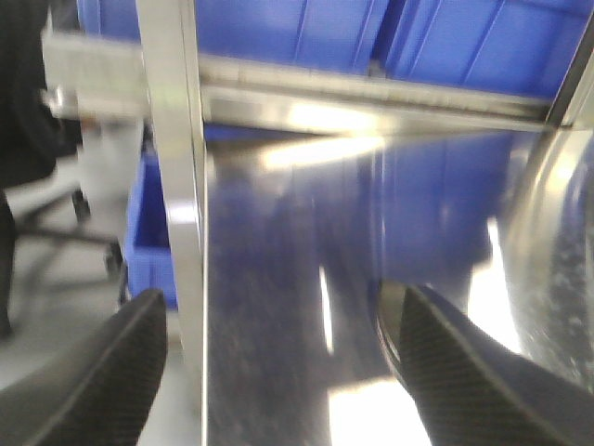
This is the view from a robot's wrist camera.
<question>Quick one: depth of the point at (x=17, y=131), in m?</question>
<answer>About 1.084m.</answer>
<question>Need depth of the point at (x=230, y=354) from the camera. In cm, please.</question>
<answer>About 36.5cm.</answer>
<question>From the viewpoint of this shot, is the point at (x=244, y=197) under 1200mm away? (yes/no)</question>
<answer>Yes.</answer>
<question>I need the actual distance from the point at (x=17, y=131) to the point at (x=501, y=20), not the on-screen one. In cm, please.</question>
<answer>About 103.6cm.</answer>
